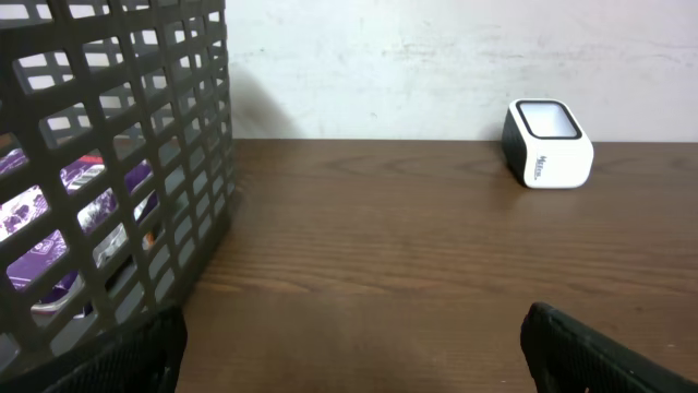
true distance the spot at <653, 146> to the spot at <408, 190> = 457 mm
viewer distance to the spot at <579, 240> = 382 mm
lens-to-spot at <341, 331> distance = 286 mm
